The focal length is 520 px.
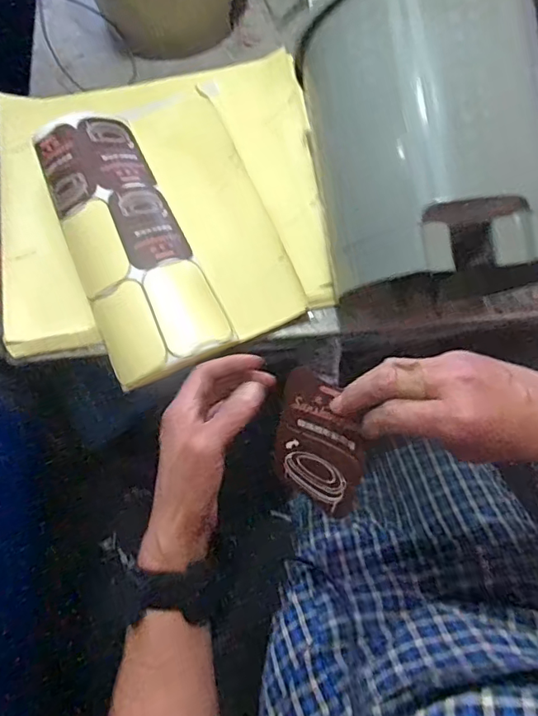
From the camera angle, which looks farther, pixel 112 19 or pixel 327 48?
pixel 112 19

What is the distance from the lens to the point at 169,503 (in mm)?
328

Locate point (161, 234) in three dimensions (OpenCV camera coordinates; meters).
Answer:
(-0.124, -0.144, 0.590)

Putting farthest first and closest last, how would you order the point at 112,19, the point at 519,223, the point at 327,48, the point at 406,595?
the point at 112,19
the point at 406,595
the point at 327,48
the point at 519,223

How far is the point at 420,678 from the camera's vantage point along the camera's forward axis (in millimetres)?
384

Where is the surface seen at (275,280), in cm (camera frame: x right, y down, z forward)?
(0.7, -8.9, 58.3)

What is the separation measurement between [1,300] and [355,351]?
41.0 cm

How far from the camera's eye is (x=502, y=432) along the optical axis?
0.957ft

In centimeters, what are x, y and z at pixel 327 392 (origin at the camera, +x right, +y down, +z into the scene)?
(3.9, 2.2, 35.4)

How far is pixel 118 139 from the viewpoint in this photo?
61.8 centimetres

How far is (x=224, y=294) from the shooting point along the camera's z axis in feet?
1.925

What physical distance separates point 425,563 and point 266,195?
42.8 centimetres

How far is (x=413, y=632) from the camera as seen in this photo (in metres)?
0.433

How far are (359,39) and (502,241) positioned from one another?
8.14 inches

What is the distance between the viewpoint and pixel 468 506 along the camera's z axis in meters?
0.561

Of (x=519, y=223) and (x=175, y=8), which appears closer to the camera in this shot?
(x=519, y=223)

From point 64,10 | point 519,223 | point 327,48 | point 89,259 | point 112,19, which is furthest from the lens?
point 64,10

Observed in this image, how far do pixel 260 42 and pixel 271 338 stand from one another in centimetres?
42.3

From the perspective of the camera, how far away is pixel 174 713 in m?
0.310

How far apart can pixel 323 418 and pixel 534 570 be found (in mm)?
282

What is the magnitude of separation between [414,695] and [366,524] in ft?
0.675

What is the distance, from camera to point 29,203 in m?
0.629
